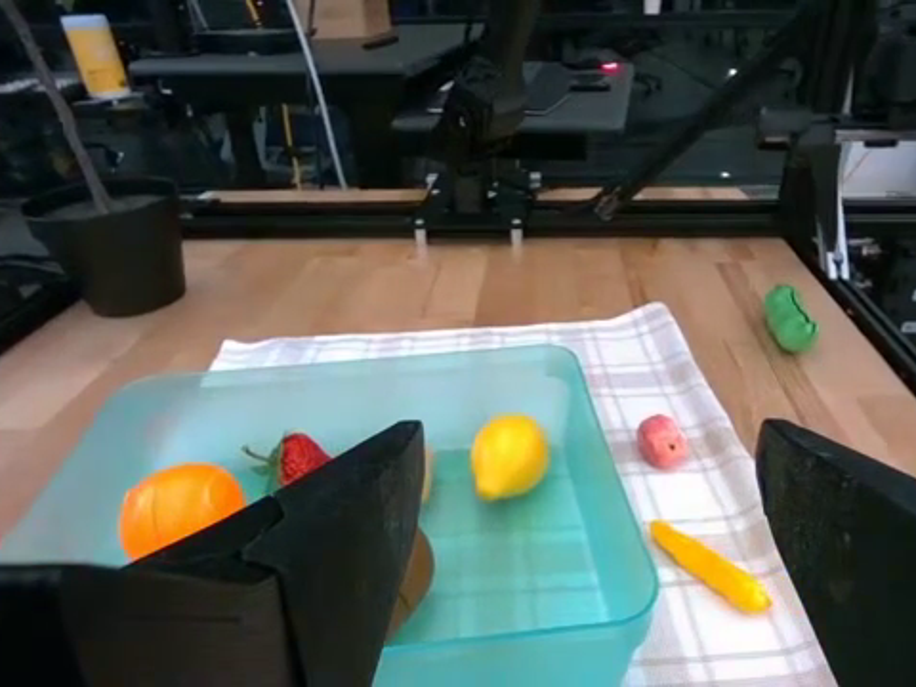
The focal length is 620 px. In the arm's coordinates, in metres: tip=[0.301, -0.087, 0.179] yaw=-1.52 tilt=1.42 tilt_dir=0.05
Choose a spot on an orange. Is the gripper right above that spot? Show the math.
Orange: at (180, 504)
Spot straight below the gripper: below the picture
Gap right in the picture: about -0.170 m
Gap up in the picture: about 0.133 m
Picture right, in the arm's axes = (cos(yaw), sin(yaw)) = (cos(-1.52), sin(-1.52)) = (0.051, -0.999)
Picture up, in the arm's axes = (-sin(yaw), cos(yaw)) = (0.999, 0.051)
Move = gap right * picture right + gap up * picture up = -0.170 * (0.051, -0.999) + 0.133 * (0.999, 0.051) = (0.124, 0.177) m
New position = tip + move = (0.301, -0.087) + (0.124, 0.177) = (0.425, 0.090) m
Length of the move = sqrt(0.124^2 + 0.177^2) = 0.216 m
Lined up (within 0.02 m)? 0.216 >= 0.02, so no
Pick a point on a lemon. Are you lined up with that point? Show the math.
Lemon: at (506, 458)
Spot straight below the gripper: below the picture
Gap right in the picture: about -0.018 m
Gap up in the picture: about 0.177 m
Picture right, in the arm's axes = (cos(yaw), sin(yaw)) = (cos(-1.52), sin(-1.52)) = (0.051, -0.999)
Picture up, in the arm's axes = (-sin(yaw), cos(yaw)) = (0.999, 0.051)
Move = gap right * picture right + gap up * picture up = -0.018 * (0.051, -0.999) + 0.177 * (0.999, 0.051) = (0.176, 0.027) m
New position = tip + move = (0.301, -0.087) + (0.176, 0.027) = (0.477, -0.060) m
Length of the move = sqrt(0.176^2 + 0.027^2) = 0.178 m
Lined up (within 0.02 m)? 0.178 >= 0.02, so no
